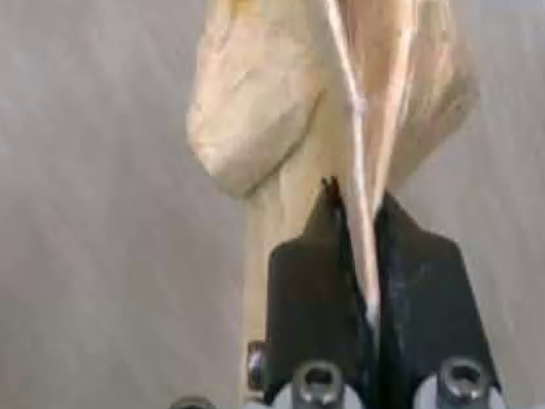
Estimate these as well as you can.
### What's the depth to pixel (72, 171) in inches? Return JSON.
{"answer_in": 10.9}

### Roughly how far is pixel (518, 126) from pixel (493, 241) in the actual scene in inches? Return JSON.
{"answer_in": 1.9}

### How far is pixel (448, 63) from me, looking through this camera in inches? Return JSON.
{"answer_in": 5.6}

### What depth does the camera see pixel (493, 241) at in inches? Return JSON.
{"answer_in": 11.2}

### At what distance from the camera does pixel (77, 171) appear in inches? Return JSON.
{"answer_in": 10.9}

